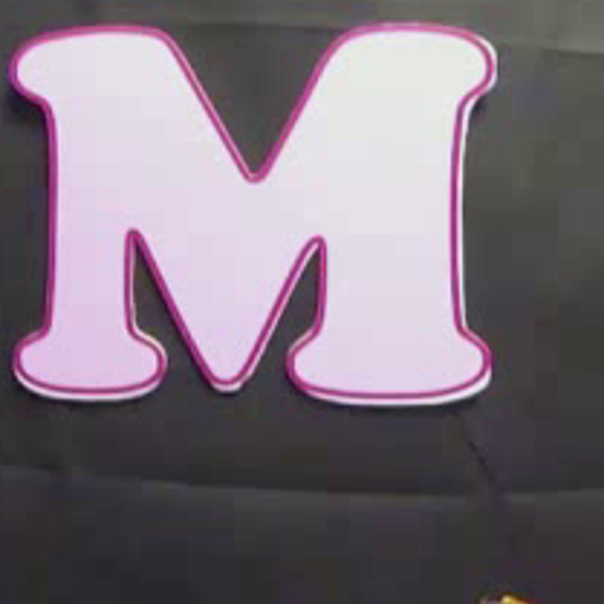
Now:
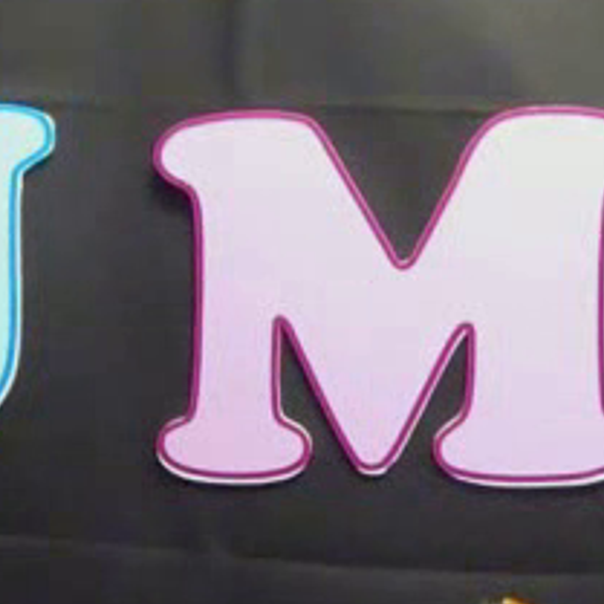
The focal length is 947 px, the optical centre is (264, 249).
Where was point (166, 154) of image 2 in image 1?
[22, 69]
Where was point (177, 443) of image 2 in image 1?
[33, 359]
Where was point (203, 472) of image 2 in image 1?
[60, 388]
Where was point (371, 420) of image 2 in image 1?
[224, 335]
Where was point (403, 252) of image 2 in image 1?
[254, 166]
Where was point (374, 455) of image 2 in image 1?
[228, 370]
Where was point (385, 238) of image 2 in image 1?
[238, 152]
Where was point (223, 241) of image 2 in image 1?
[77, 155]
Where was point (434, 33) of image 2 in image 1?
out of view
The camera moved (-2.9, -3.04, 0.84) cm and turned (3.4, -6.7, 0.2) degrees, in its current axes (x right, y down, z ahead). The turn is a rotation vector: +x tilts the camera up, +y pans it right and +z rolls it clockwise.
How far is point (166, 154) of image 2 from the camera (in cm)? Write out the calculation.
Same point in image 1: (22, 69)
Lens distortion: too large to triangulate
Estimated depth: about 72.2 cm
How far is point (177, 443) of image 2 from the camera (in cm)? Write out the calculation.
Same point in image 1: (33, 359)
Lens distortion: too large to triangulate
Estimated depth: about 71.7 cm
